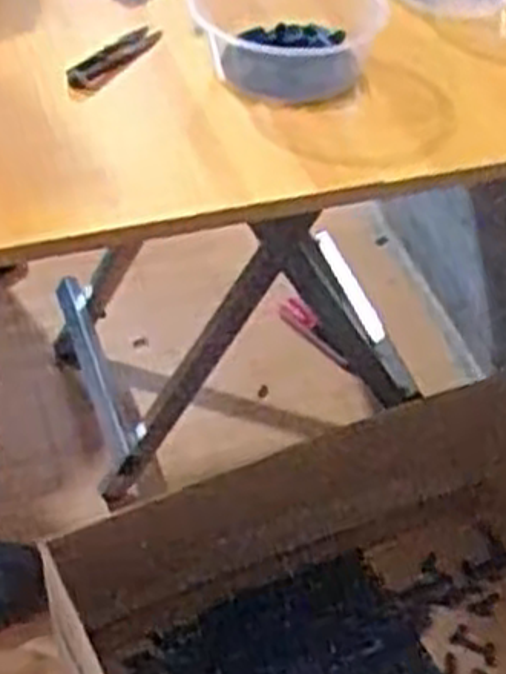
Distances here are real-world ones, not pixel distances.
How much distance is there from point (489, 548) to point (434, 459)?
109 millimetres

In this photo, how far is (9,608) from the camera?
1.123 meters

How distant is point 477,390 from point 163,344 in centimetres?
48.1

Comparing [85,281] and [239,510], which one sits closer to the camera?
[239,510]

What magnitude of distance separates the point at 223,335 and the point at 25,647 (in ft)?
1.189

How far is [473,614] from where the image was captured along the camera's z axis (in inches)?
43.90

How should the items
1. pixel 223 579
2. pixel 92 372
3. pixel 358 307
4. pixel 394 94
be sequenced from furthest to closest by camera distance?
1. pixel 92 372
2. pixel 358 307
3. pixel 223 579
4. pixel 394 94

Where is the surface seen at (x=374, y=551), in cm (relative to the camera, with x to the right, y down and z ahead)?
(12.2, 21.5, 112.5)

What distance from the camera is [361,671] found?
1.096 meters

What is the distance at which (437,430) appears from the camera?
111.1 cm

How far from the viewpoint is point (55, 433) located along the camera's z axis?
141.0 cm

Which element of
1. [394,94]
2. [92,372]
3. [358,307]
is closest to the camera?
[394,94]

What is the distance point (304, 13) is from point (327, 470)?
42.7 cm

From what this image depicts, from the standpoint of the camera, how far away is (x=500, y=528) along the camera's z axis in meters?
1.123

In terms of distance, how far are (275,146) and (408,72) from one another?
0.118 meters

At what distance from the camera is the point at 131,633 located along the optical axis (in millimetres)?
1078

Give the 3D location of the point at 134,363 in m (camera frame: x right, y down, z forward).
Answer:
(-0.151, 0.034, 1.462)

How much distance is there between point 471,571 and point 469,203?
18.83 inches

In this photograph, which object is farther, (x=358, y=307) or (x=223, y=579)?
(x=358, y=307)

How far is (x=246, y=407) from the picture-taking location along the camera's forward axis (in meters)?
1.377

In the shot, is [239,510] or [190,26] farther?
[239,510]

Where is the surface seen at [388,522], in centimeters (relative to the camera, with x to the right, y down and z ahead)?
(13.6, 18.6, 112.6)

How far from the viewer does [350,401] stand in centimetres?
135.9
